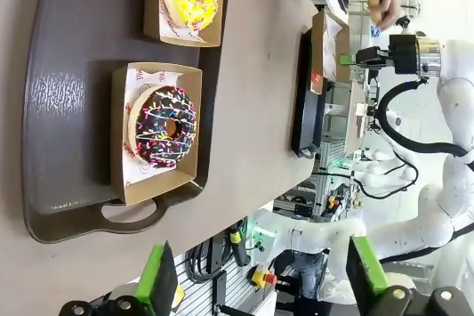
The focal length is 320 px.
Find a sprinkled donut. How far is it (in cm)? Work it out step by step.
Position in the image: (161, 127)
Edges: (162, 86), (162, 166)
Size in pixels = 166 - 86 = 80 px
Actual size ≈ 9.1 cm
Depth = focal length * actual size / size in pixels = 320 * 9.1 / 80 = 36.4 cm
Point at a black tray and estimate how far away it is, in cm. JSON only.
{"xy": [88, 25], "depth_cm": 26.7}
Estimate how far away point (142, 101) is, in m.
0.320
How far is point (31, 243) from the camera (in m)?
0.236
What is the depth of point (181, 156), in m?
0.380
